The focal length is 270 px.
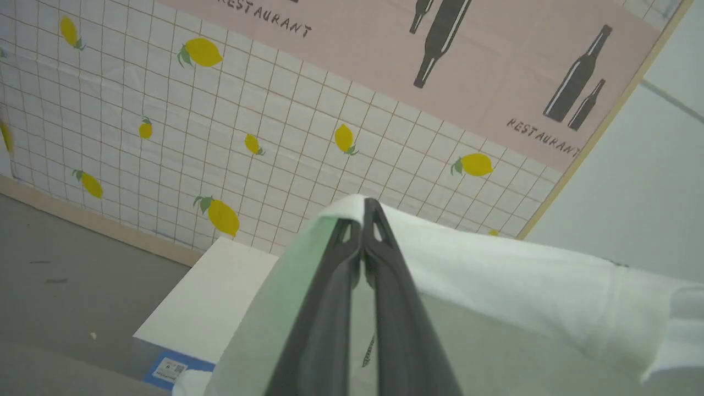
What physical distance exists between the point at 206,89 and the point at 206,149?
0.130m

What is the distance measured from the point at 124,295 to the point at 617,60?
3.822ft

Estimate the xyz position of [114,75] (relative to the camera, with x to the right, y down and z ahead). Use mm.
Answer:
(-493, -237, 547)

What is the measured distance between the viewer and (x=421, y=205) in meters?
0.629

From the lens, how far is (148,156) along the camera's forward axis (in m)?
0.621

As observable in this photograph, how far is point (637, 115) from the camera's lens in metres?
0.676

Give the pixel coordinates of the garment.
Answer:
(522,286)

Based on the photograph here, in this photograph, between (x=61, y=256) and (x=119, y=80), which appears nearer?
(x=119, y=80)

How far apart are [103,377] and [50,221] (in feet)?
2.546

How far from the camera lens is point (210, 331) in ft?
1.601

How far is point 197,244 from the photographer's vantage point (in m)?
0.719

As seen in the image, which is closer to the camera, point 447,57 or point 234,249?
point 447,57

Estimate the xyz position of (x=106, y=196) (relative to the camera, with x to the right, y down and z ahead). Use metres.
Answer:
(-0.625, 0.019, 0.676)

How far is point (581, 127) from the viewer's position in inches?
21.21

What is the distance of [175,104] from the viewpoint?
22.29 inches

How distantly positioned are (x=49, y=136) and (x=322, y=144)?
0.664 m

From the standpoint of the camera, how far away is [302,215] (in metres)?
0.659

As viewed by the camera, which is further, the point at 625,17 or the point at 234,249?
the point at 234,249
